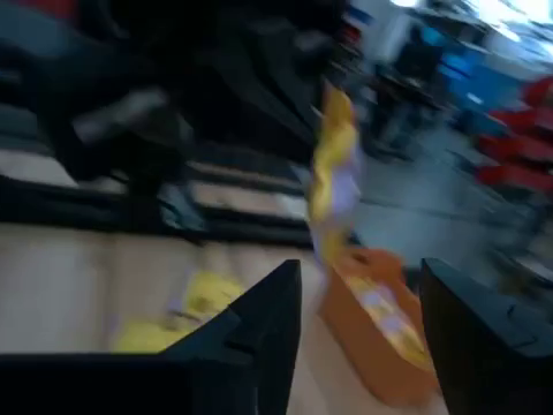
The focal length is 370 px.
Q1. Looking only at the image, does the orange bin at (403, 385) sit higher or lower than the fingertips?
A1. Lower

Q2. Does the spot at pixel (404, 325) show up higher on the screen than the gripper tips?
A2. No

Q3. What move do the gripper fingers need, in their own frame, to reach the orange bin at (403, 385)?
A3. Right: 8.3cm, down: 26.5cm and forward: 21.5cm

